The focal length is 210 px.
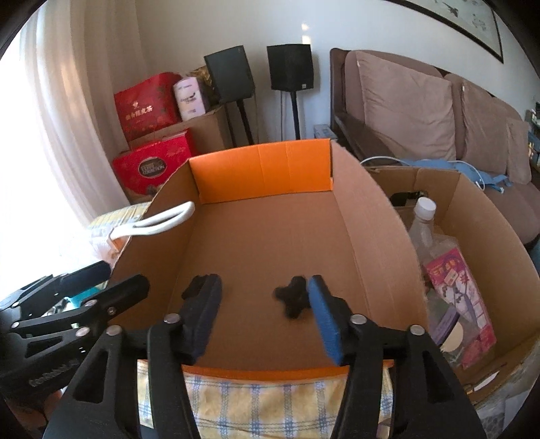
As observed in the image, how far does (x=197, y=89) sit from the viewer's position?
1.983 feet

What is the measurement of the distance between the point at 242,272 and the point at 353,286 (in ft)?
0.431

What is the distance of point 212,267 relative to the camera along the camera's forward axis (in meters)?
0.257

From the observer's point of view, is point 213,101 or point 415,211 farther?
point 213,101

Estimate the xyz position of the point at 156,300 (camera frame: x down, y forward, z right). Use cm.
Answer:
(8.6, 20.3, -12.4)

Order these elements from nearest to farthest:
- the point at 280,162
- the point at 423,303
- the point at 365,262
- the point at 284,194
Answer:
the point at 423,303 < the point at 365,262 < the point at 280,162 < the point at 284,194

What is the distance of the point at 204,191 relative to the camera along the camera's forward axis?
0.346 m

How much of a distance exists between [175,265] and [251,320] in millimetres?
127

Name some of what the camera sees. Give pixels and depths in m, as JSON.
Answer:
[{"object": "white duster", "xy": [158, 220], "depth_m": 0.188}, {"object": "bottle", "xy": [421, 216], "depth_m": 0.209}, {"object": "orange-lined cardboard box", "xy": [260, 168], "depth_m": 0.320}]

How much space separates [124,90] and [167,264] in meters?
0.712

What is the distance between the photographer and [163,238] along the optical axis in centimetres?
24.2

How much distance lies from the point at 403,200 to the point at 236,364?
371mm

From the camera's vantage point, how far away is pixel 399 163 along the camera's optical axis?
43.4cm

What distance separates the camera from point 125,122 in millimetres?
576

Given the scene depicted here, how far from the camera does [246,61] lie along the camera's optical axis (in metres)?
0.583

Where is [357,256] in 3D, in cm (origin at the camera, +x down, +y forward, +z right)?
(3.9, 23.2, 11.2)

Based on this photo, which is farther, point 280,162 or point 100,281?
point 280,162

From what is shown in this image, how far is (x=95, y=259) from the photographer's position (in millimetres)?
186
